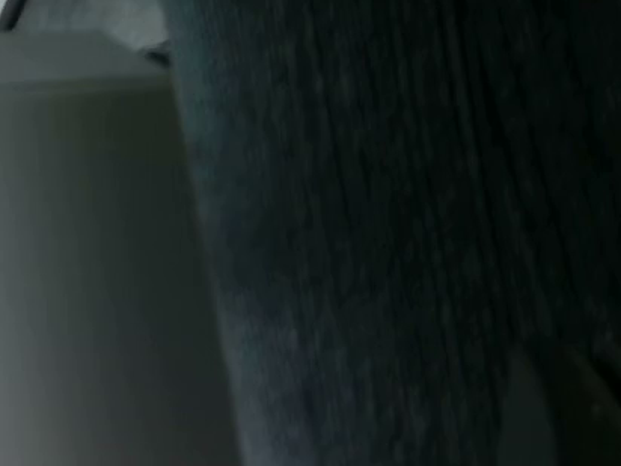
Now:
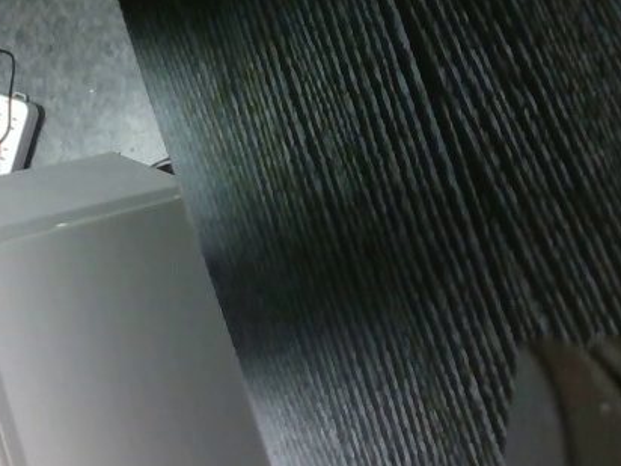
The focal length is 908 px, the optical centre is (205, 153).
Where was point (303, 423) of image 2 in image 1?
[266, 319]
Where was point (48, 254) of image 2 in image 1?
[20, 119]
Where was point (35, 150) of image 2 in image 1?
[20, 15]
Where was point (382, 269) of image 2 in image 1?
[370, 179]
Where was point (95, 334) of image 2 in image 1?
[56, 207]
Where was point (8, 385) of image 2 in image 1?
out of view
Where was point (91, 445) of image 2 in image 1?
[36, 315]
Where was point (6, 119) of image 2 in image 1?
out of view
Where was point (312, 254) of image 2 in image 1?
[301, 153]
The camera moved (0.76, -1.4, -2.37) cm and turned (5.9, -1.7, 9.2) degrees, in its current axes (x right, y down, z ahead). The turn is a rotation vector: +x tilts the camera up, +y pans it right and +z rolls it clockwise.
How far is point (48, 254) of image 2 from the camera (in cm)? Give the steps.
Match in image 1: (20, 119)
Lens distortion: small
With the camera's turn undone = (20, 119) rotated by (-5.9, 1.7, -9.2) degrees = (52, 240)
Disparity in y = 240 - 254 = -14 px
Pixels from centre = 240 - 153 = 87 px
Depth = (focal length * move down - pixels from centre * move ahead) / disparity = (908 * (-1.4) - 87 * (-2.37)) / (-14) = (-1271.2 - (-206.19)) / (-14) = -1065.01 / (-14) = 76.1 cm
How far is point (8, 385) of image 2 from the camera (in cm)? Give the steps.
Match in image 1: out of view, so can't triangulate
Depth by eye ~ 64.4 cm
